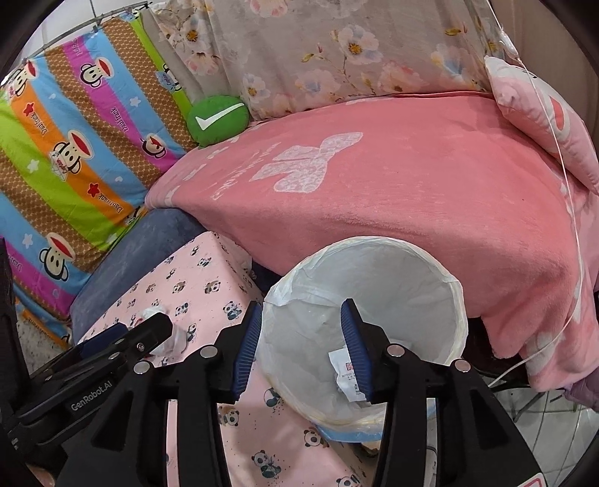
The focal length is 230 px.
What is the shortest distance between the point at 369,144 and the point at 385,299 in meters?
0.33

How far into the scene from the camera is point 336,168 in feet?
1.41

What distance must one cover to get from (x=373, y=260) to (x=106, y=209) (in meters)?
1.11

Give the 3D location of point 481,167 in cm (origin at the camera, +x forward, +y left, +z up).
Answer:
(28.5, -30.5, 14.4)

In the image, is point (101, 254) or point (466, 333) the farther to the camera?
point (101, 254)

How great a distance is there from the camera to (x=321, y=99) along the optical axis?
0.84 metres

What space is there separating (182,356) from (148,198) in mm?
953

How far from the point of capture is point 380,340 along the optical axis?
8.8 cm

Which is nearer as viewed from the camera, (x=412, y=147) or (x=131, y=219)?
(x=412, y=147)

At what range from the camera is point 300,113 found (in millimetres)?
894

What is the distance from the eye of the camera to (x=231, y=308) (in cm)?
33.3

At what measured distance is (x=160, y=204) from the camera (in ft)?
2.82

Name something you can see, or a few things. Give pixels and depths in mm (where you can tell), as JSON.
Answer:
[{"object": "packet", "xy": [346, 375]}, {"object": "bin", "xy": [459, 300], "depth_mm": 201}]

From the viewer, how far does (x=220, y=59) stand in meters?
0.81

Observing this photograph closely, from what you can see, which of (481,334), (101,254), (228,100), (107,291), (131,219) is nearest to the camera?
(481,334)

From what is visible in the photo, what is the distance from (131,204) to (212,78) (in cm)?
77.9

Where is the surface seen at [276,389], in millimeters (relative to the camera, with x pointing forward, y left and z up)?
(213, 26, -144)

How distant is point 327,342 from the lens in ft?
1.27
